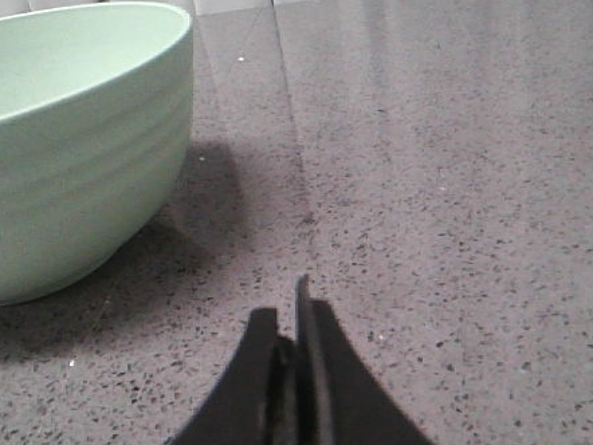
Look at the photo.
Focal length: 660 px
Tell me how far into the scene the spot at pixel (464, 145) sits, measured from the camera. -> 0.361 meters
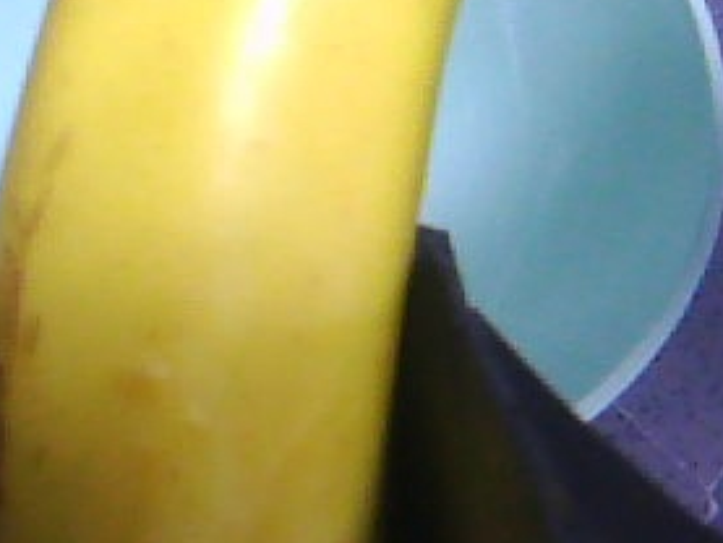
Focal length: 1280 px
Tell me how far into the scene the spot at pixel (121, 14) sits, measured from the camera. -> 0.100 meters
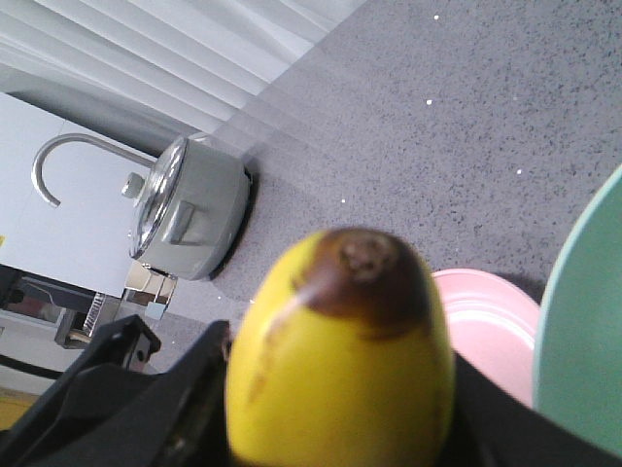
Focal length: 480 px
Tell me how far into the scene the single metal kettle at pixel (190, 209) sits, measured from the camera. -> 0.796 meters
